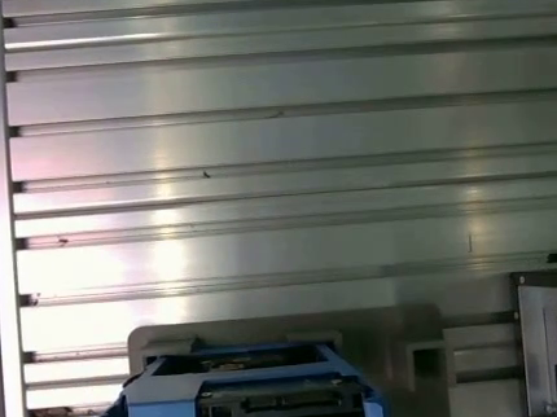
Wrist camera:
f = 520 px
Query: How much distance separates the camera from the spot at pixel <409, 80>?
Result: ~0.385 metres
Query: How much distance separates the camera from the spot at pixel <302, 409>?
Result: ~0.201 metres
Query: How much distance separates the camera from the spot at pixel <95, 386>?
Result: ~0.345 metres
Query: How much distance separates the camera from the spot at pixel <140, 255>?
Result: ~0.357 metres
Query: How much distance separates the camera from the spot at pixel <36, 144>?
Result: ~0.361 metres
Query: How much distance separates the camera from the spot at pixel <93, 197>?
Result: ~0.360 metres
